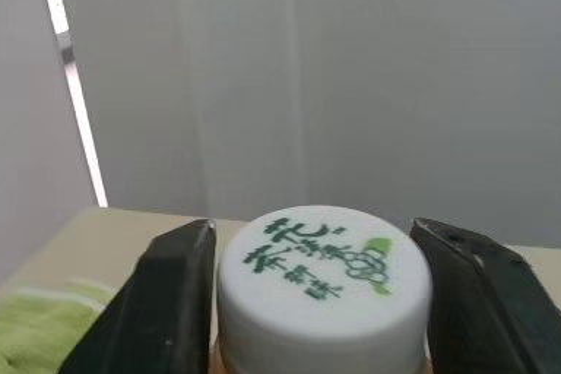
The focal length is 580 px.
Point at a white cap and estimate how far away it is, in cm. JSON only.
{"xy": [323, 287], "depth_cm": 7.7}
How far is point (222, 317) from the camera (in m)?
0.079
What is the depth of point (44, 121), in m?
0.721
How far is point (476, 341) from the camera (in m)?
0.070
